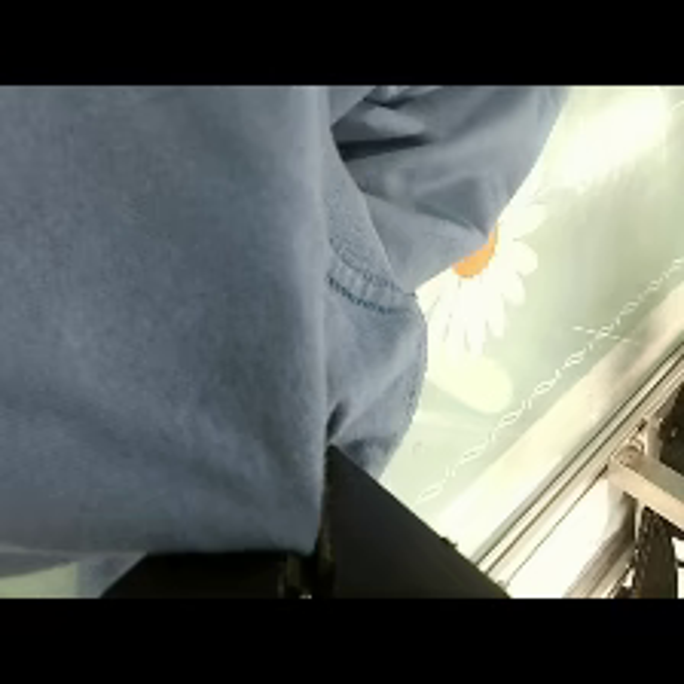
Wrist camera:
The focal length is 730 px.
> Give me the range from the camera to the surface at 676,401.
Approx. 20.8 in
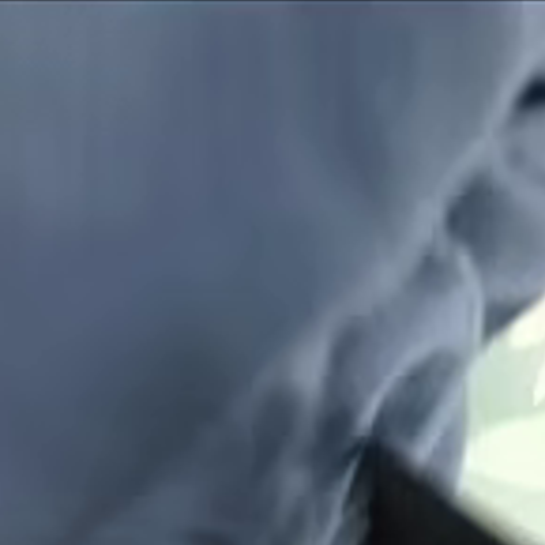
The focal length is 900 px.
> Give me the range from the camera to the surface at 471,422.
Approx. 10.5 in
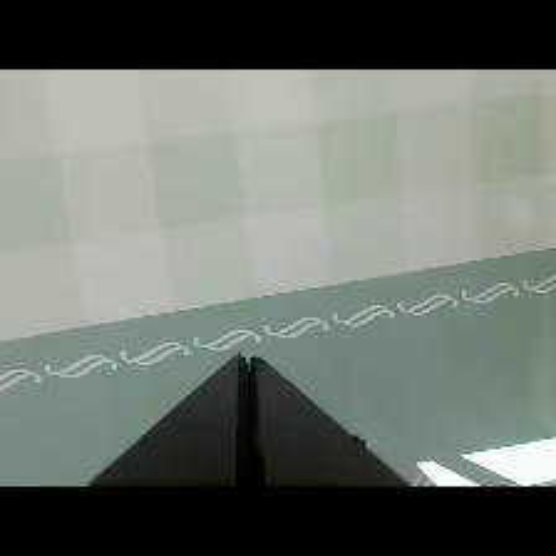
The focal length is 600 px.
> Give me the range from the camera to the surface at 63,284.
Approx. 10.6 in
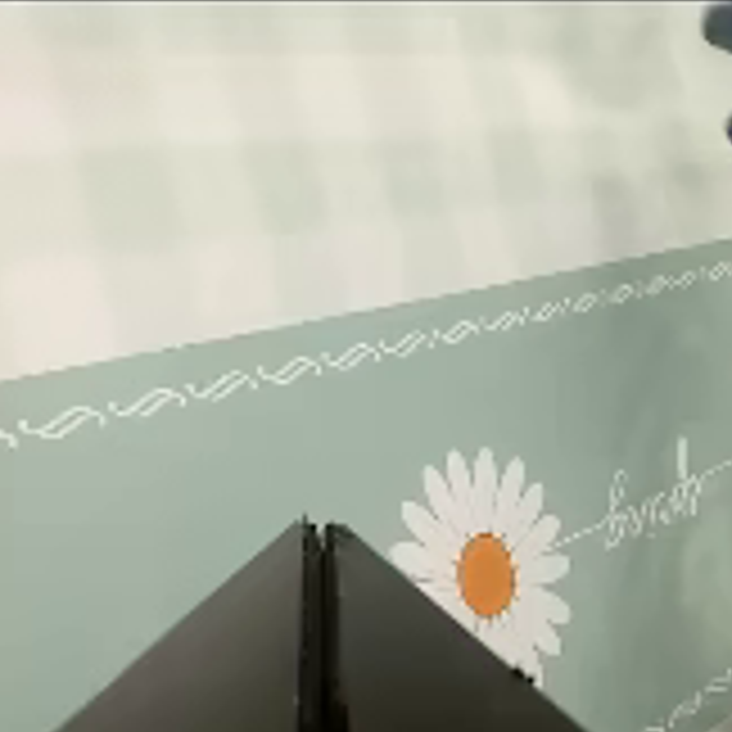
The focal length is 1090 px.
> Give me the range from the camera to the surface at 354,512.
Approx. 17.6 in
